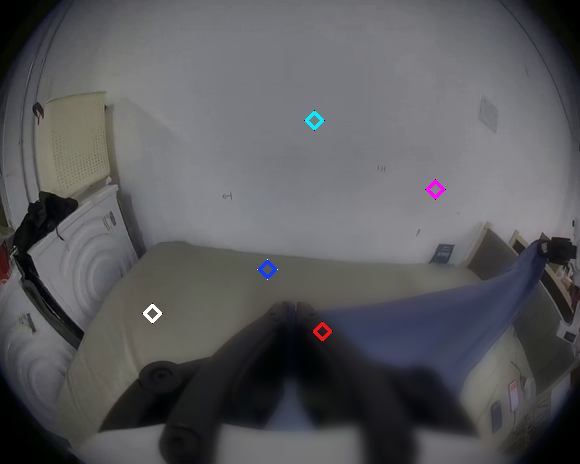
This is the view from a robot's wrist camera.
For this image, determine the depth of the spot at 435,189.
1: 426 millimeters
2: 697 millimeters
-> 2: 697 millimeters
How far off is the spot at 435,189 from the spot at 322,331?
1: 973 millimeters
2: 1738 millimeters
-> 1: 973 millimeters
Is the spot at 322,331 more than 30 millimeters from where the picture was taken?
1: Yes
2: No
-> 1: Yes
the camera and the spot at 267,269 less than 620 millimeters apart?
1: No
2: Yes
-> 1: No
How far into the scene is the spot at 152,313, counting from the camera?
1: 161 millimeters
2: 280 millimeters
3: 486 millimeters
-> 3: 486 millimeters
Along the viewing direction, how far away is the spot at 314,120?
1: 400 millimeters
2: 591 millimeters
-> 2: 591 millimeters
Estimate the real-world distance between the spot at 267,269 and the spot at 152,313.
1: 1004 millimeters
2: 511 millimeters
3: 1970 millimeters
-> 2: 511 millimeters
